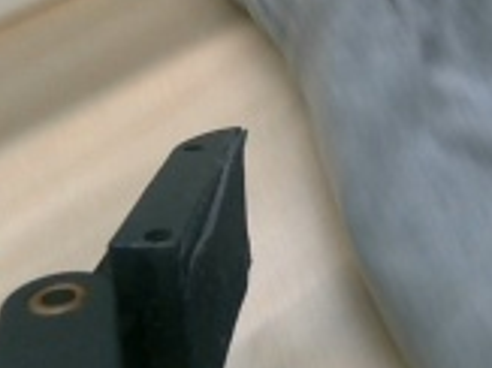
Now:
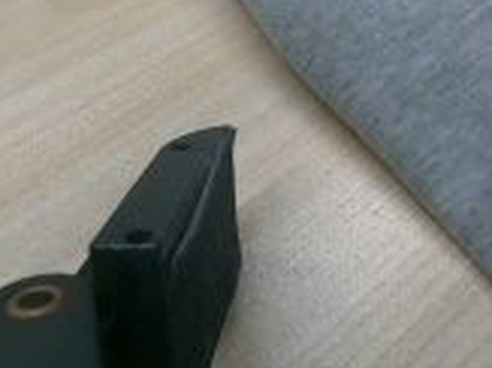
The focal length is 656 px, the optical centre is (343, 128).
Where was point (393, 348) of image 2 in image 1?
out of view
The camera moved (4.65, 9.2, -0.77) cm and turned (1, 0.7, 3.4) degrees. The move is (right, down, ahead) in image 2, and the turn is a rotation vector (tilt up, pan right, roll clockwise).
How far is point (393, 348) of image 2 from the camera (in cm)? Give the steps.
Match in image 1: out of view, so can't triangulate
Estimated depth ≈ 10.0 cm
